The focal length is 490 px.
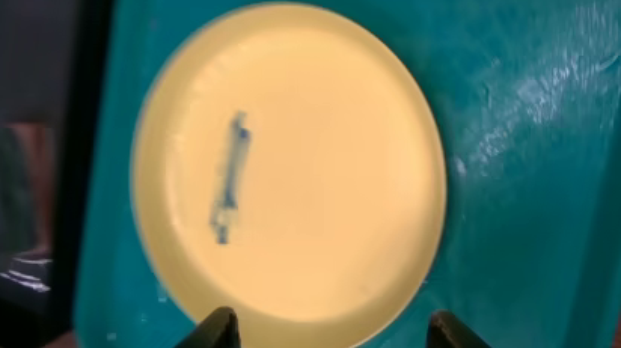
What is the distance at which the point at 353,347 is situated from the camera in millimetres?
249

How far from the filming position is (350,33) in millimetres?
246

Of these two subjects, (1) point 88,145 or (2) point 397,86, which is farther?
(1) point 88,145

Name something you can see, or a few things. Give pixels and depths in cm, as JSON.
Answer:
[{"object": "plate", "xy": [290, 174], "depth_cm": 27.1}]

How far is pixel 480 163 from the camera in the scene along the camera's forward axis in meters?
0.230

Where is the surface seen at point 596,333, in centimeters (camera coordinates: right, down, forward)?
(12.3, 6.9, 20.6)

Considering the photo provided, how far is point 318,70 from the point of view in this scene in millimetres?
259

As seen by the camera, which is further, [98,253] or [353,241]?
[98,253]

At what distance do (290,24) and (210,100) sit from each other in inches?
2.61

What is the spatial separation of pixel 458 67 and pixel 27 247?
32.7 cm

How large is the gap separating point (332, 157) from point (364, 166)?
19 millimetres

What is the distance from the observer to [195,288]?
0.298 metres

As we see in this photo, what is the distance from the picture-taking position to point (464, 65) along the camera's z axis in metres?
0.230

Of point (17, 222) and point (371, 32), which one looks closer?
point (371, 32)

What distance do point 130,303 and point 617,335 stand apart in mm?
281

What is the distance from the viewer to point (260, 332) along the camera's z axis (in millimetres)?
282

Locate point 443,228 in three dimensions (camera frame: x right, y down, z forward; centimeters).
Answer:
(6.6, 2.6, 23.8)

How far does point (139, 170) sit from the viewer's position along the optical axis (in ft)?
0.990
